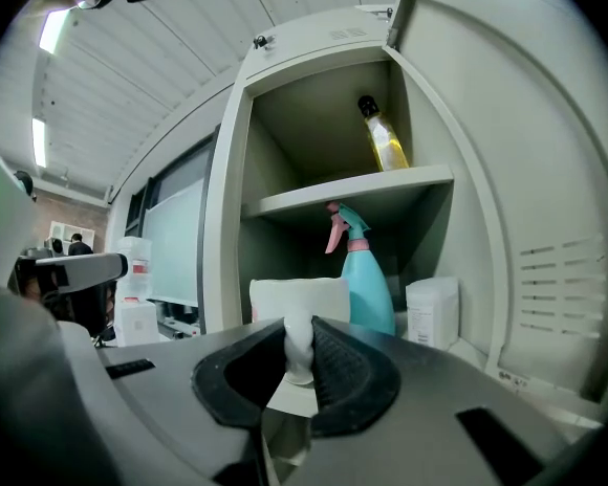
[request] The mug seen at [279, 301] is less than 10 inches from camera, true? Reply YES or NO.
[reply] YES
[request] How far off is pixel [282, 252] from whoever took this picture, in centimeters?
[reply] 35.2 centimeters
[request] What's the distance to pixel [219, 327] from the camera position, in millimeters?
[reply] 140 millimeters
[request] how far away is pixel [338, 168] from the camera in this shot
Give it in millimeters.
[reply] 506 millimeters
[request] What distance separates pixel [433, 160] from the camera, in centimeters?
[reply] 16.6 centimeters
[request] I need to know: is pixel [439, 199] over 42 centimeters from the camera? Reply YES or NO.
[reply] NO
